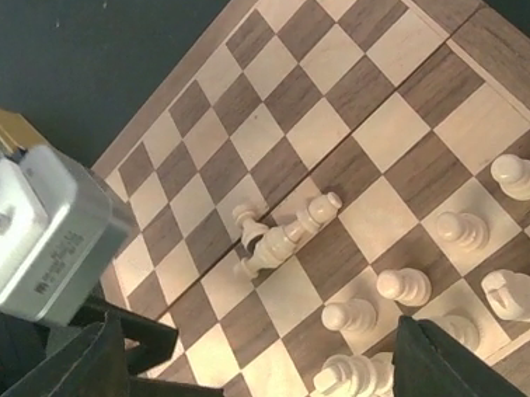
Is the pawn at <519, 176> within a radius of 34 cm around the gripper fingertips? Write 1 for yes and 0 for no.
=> 1
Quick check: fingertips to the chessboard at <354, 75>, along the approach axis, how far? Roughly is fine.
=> 0.20 m
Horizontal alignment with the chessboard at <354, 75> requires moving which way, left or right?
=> right
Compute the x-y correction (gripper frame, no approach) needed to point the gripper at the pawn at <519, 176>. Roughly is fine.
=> 0.10 m right and 0.02 m down
